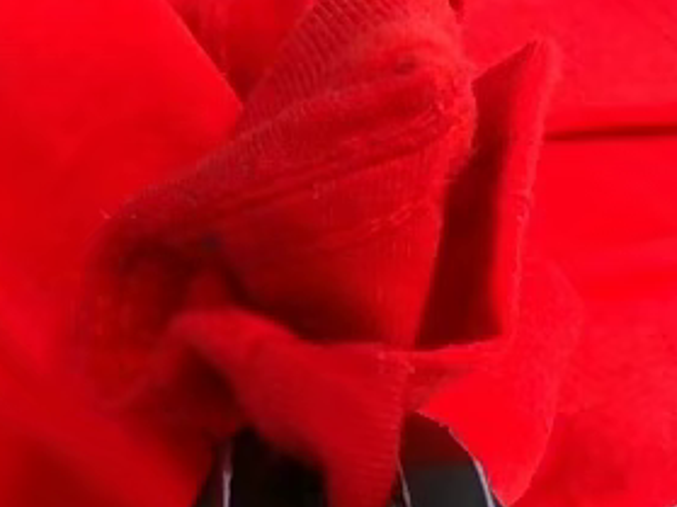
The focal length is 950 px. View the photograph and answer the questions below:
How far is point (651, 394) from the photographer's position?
0.176 meters

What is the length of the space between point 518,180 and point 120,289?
0.123 ft

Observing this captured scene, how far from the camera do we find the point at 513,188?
8.9 centimetres

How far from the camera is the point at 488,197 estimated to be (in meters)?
0.088

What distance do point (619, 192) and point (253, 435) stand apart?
157 millimetres

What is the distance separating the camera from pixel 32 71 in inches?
5.61

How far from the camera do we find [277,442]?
0.072 meters

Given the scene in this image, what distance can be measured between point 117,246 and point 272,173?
1.8cm

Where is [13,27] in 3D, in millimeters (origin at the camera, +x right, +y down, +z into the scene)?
(-49, -34, 143)

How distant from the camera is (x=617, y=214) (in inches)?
8.26

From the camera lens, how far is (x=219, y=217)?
0.077 meters

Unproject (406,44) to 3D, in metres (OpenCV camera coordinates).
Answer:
(0.005, -0.016, 0.076)

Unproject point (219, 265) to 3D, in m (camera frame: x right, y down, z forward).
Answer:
(-0.010, 0.001, 0.081)

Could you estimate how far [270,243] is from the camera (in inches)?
2.98

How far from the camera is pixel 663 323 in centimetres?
19.0
